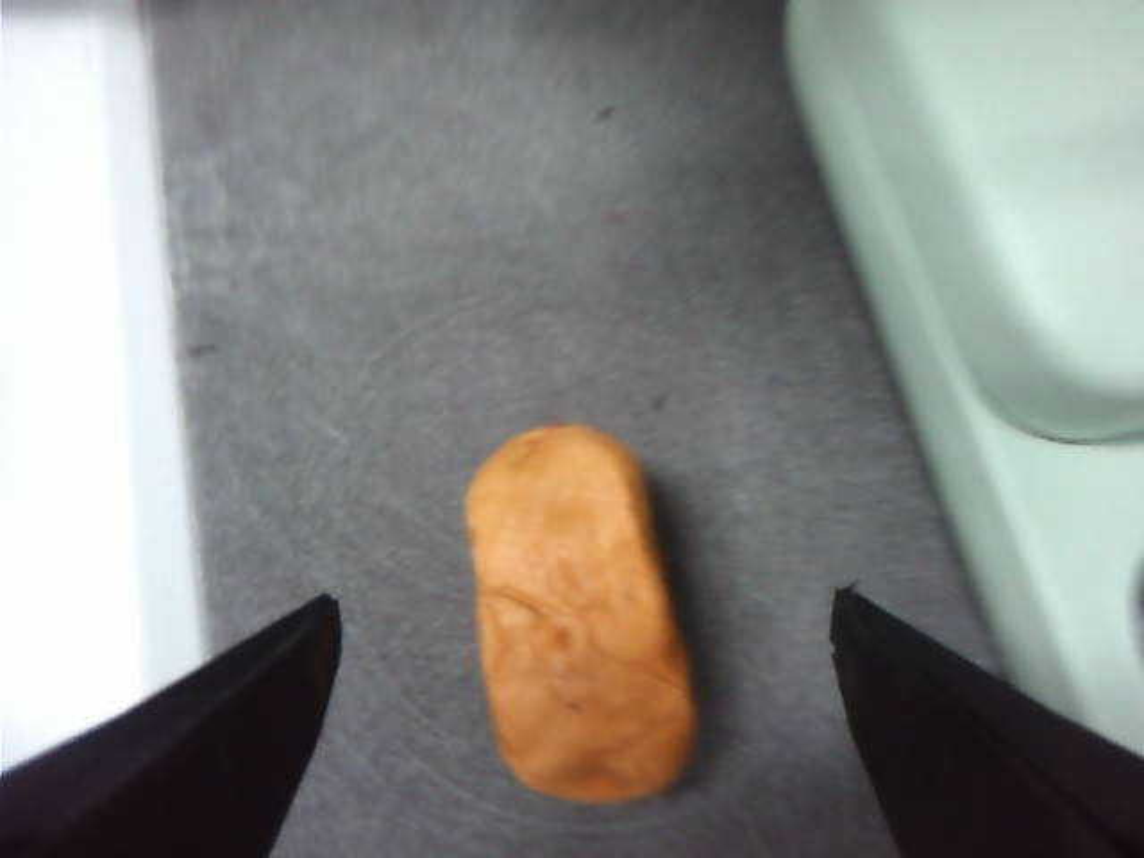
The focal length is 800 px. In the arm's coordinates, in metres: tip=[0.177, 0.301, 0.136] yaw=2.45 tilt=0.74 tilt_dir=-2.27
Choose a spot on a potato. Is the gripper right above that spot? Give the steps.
Potato: pixel (581, 647)
Where the gripper would land: (582, 661)
Error right in the picture ≈ 0.000 m
Error up in the picture ≈ 0.004 m
Picture right, in the arm's axes = (cos(yaw), sin(yaw)) = (cos(2.45), sin(2.45)) = (-0.770, 0.638)
Picture up, in the arm's axes = (-sin(yaw), cos(yaw)) = (-0.638, -0.770)
Move = error right × picture right + error up × picture up = 0.000 × (-0.770, 0.638) + 0.004 × (-0.638, -0.770) = (-0.003, -0.003) m
Target = tip + move = (0.177, 0.301) + (-0.003, -0.003) = (0.174, 0.298) m
Distance to move = √((-0.003)² + (-0.003)²) = 0.004 m
Lined up (within 0.02 m)? 0.004 < 0.02, so yes
